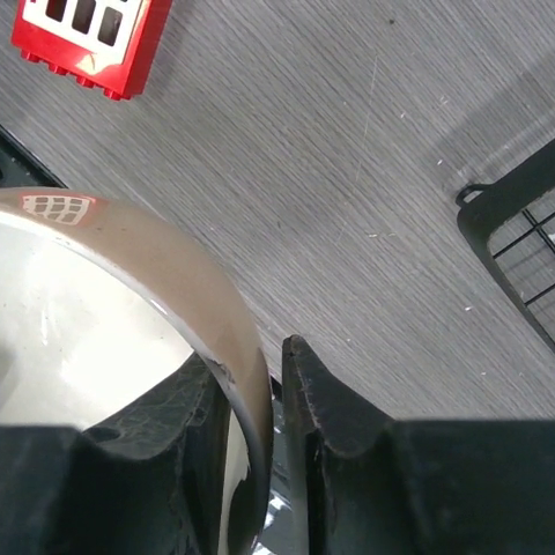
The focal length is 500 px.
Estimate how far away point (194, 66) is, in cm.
28.2
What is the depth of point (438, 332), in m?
0.325
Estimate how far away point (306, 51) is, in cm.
27.3
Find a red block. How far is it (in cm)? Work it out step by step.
Pixel: (93, 37)
Endpoints: (21, 49), (155, 49)
Span in the image = 155 - 21 = 134 px
Physical span ≈ 6.8 cm
Distance from the camera = focal length * physical span / span in the image = 500 * 6.8 / 134 = 25.4 cm
